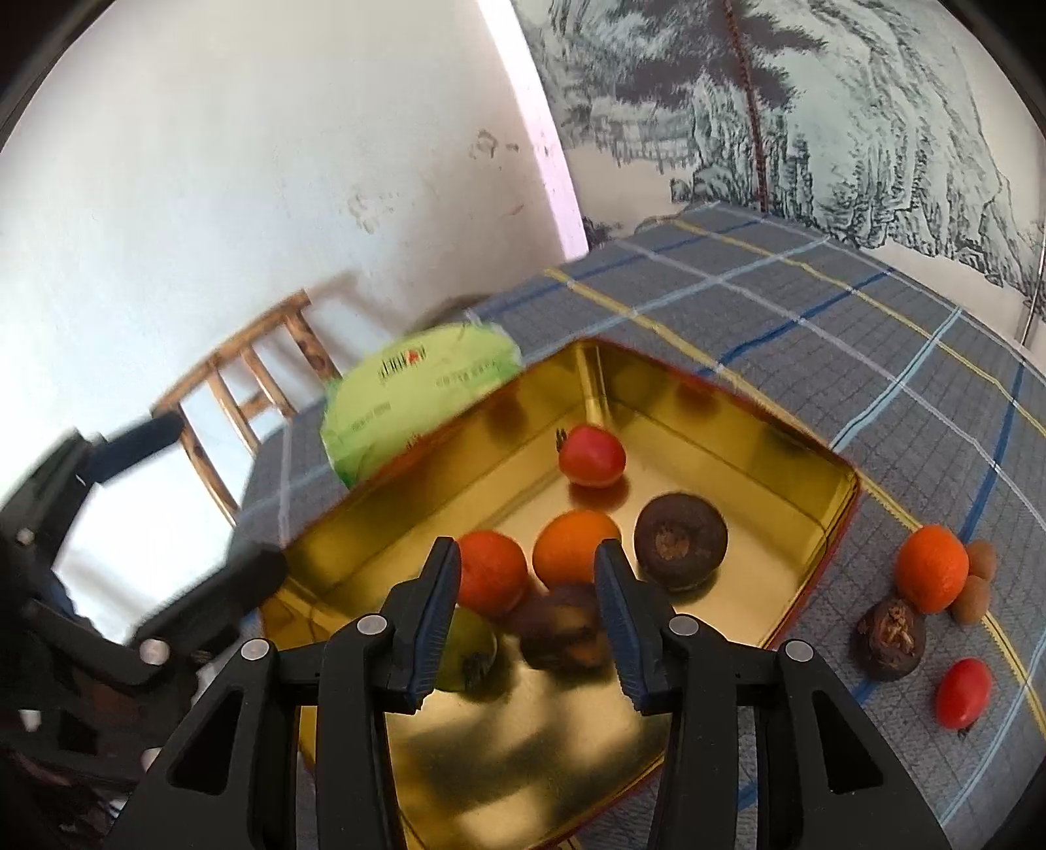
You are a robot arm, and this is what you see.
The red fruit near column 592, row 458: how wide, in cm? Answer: About 3.5 centimeters, judging by the image.
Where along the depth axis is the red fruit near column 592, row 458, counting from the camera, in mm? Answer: Approximately 197 millimeters.
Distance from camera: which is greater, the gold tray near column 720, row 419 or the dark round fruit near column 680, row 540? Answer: That would be the gold tray.
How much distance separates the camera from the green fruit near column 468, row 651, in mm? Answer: It's 139 millimeters away.
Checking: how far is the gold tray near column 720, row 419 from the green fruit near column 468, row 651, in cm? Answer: I'd say 15.6 centimeters.
